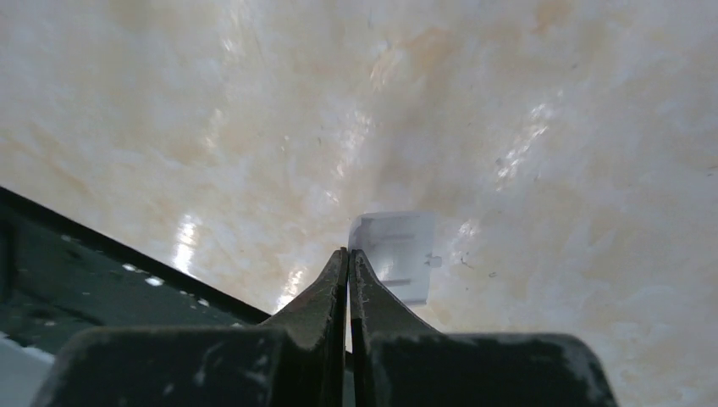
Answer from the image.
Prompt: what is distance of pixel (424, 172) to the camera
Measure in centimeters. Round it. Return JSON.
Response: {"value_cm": 18}

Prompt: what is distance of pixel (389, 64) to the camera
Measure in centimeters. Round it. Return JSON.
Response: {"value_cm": 16}

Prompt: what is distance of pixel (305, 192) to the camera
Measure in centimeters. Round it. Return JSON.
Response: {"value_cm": 19}

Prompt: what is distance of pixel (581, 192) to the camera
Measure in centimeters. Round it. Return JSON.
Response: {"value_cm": 17}

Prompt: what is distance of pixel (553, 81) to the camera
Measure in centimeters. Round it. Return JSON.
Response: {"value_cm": 15}

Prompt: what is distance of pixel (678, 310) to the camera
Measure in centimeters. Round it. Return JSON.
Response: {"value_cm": 18}

